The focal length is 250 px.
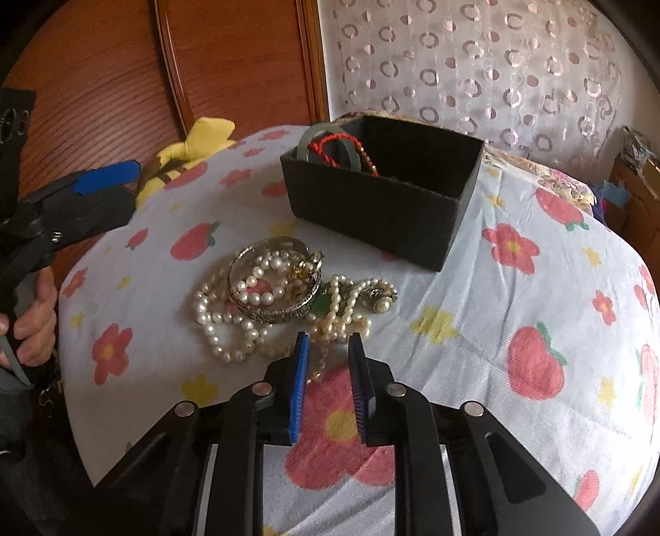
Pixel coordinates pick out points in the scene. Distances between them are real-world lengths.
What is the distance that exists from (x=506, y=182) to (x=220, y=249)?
1.021ft

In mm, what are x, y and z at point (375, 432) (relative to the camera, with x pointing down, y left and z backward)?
(46, -14, -64)

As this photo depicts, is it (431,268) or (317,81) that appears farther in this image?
(317,81)

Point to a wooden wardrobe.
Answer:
(164, 74)

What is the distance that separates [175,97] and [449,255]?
90.2cm

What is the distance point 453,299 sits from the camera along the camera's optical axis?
0.466 ft

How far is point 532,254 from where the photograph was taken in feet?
0.516

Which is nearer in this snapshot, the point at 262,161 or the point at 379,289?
the point at 379,289

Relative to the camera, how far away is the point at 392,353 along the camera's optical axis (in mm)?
126

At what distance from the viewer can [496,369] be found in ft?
0.361

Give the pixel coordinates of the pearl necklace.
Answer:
(231, 325)

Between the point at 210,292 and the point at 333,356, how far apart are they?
9.4cm

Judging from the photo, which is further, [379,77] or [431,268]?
[379,77]

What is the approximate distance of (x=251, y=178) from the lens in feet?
0.894

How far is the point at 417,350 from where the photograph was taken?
0.412ft

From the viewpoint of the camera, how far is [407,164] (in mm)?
230

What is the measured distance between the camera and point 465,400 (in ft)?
0.338

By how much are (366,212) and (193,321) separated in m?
0.135

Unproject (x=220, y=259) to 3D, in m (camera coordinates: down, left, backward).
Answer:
(-0.014, 0.085, -0.186)
